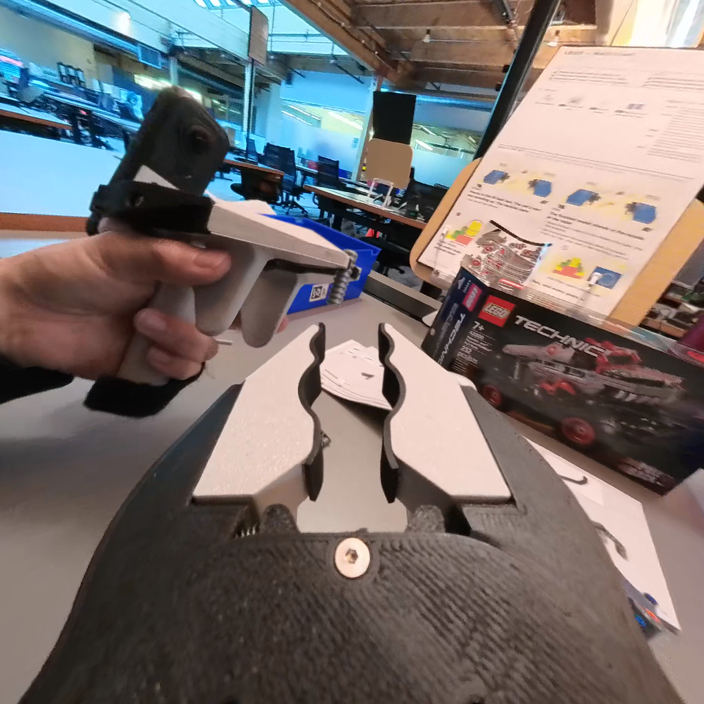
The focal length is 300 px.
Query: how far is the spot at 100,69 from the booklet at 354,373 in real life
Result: 7460mm
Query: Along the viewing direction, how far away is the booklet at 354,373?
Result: 368mm
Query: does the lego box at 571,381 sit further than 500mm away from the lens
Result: No
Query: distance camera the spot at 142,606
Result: 44mm
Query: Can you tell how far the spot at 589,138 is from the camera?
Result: 442mm
